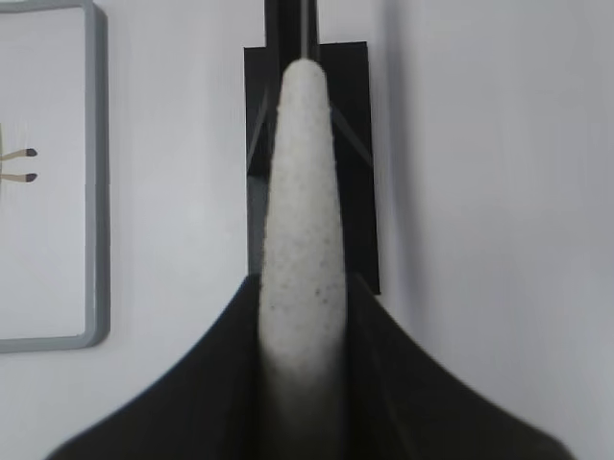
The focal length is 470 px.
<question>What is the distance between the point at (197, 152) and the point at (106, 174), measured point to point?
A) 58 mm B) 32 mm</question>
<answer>A</answer>
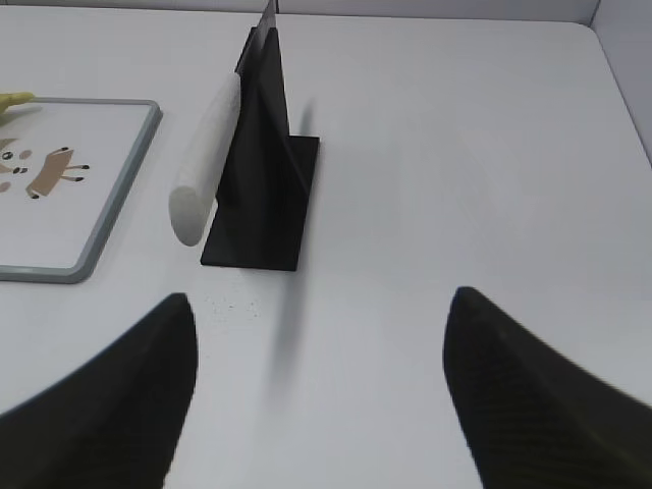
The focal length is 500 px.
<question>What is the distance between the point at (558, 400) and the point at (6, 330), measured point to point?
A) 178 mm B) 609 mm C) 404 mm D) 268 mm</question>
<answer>C</answer>
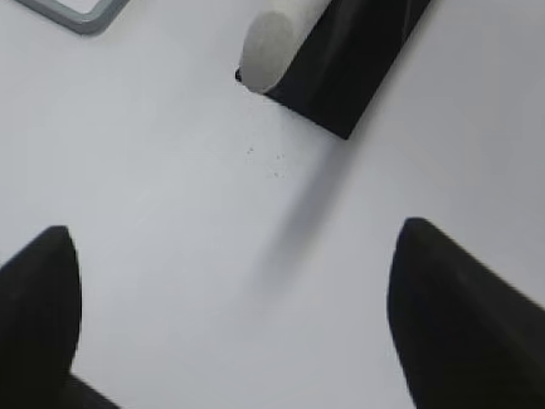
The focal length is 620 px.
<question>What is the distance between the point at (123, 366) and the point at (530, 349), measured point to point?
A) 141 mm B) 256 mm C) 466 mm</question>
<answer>B</answer>
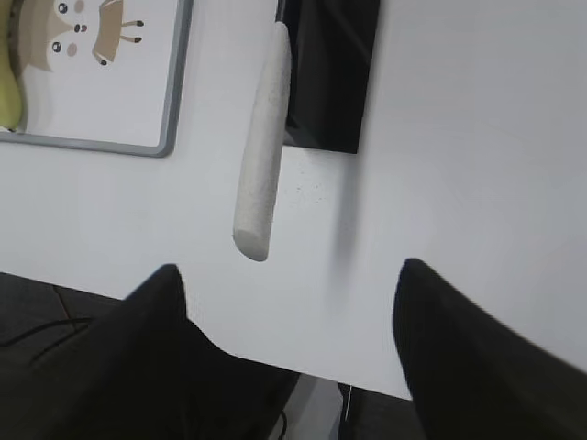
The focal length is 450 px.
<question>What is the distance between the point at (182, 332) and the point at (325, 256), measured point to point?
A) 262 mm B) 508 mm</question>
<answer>A</answer>
